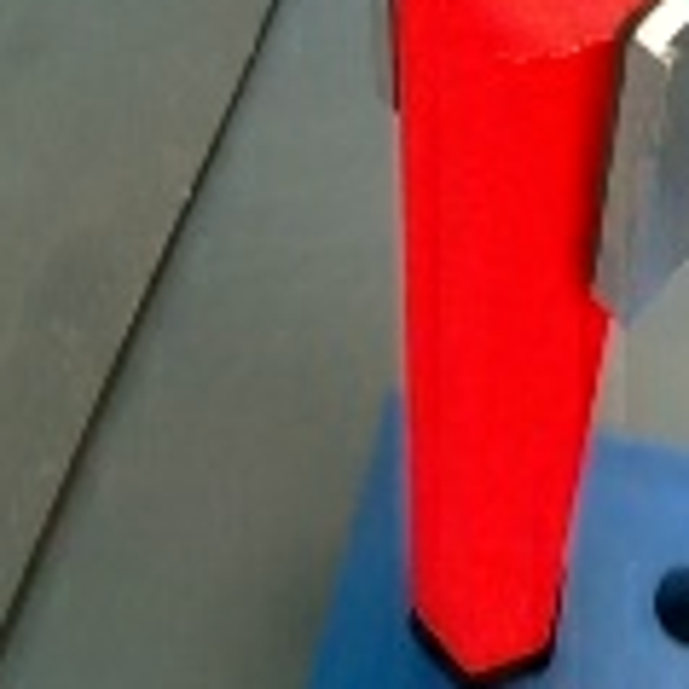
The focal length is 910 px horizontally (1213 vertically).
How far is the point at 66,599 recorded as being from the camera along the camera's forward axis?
1.077ft

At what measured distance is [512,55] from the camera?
11.4 cm

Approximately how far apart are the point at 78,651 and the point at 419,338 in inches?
7.99

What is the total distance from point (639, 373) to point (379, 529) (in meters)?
0.13

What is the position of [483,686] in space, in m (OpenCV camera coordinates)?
(0.036, 0.067, 0.233)

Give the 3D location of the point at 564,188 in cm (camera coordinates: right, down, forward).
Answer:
(3.1, -1.7, 12.6)

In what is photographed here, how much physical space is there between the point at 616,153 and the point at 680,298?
25.1cm

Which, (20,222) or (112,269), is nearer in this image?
(20,222)

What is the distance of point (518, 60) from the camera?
0.371 ft

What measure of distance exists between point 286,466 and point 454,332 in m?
0.20

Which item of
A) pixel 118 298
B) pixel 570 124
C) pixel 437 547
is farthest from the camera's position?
pixel 118 298

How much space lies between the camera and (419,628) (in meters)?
0.24

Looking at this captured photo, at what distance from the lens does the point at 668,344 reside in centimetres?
33.9

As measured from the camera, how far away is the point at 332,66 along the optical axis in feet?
1.46

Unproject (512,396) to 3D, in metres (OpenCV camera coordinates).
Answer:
(0.029, 0.007, 0.154)

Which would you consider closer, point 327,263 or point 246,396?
point 246,396

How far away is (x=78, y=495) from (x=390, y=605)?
14.5cm

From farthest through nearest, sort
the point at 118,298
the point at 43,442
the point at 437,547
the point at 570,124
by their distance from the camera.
the point at 118,298
the point at 43,442
the point at 437,547
the point at 570,124

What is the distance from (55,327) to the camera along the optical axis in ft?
1.16

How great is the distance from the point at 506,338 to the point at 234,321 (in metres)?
0.24

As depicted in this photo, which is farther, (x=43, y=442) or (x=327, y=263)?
(x=327, y=263)

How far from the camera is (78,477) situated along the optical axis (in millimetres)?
352

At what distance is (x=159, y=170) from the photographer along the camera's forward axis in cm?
40.2
